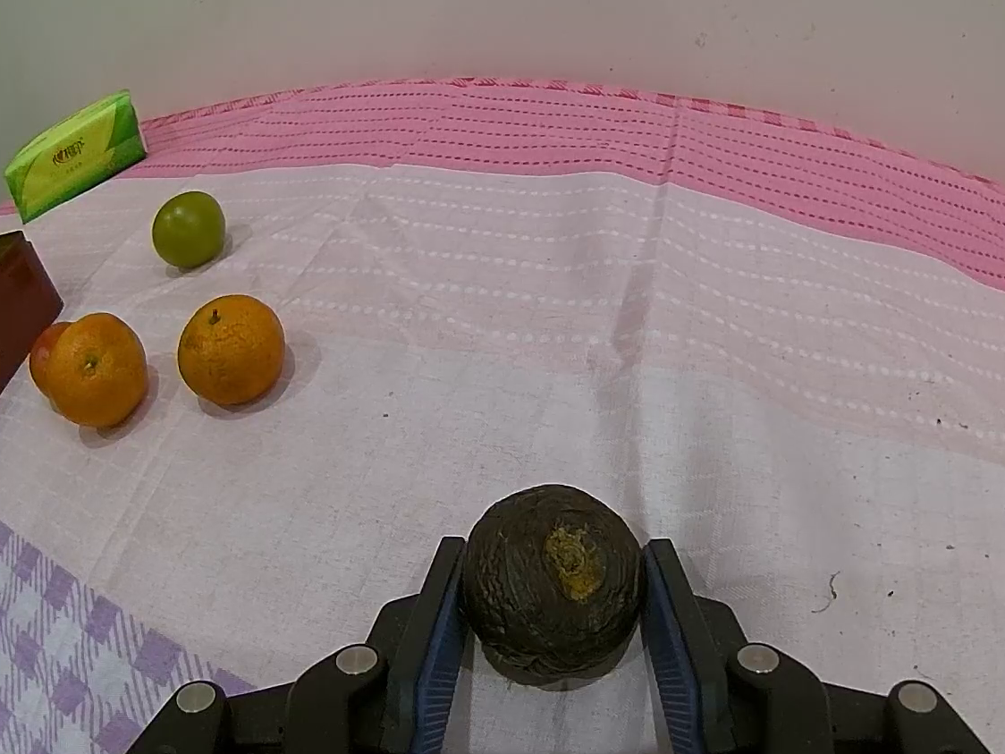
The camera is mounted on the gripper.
### Someone told to hand over the left one of the dark avocado seen at column 551, row 580 and the green fruit seen at column 189, row 228, as seen in this photo, gives the dark avocado seen at column 551, row 580. Was that wrong?
Yes.

### Would the dark avocado seen at column 551, row 580 need a longer hook than the green fruit seen at column 189, row 228 to pull it in to the camera?
No.

### If the photo were rotated 360 degrees, which side would the green fruit seen at column 189, row 228 end up on, left or right?
Left.

